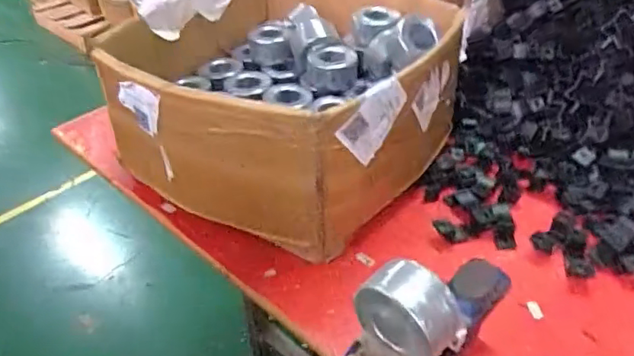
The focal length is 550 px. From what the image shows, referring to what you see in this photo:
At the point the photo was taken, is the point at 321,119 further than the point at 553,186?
No

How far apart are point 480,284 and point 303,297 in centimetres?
17.5

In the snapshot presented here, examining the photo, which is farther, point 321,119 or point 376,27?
point 376,27

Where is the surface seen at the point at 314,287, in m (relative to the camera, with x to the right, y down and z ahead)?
(-0.003, 0.106, 0.537)

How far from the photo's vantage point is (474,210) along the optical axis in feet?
1.96

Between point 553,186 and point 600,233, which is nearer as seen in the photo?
point 600,233

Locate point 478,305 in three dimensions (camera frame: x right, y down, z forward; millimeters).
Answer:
(124, 98, 427)

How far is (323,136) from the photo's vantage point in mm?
474

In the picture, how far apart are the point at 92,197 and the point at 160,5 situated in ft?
4.25

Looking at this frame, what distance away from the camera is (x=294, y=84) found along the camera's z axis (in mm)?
717

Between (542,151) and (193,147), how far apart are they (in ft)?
1.33

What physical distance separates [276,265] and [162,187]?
162 millimetres

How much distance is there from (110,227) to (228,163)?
1390 mm

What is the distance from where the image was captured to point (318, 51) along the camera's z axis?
2.333 feet

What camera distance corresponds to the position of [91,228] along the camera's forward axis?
1771mm

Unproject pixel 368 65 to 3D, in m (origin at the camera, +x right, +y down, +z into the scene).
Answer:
(0.066, -0.148, 0.707)

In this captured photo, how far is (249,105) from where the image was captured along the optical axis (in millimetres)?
484

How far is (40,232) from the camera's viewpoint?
5.724ft

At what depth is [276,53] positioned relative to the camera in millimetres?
747

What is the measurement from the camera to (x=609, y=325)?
49.3cm

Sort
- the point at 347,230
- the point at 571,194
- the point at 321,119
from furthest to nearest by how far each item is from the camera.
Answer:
the point at 571,194
the point at 347,230
the point at 321,119

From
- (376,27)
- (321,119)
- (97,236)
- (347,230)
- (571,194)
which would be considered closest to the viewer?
(321,119)

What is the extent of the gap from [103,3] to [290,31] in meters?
2.22
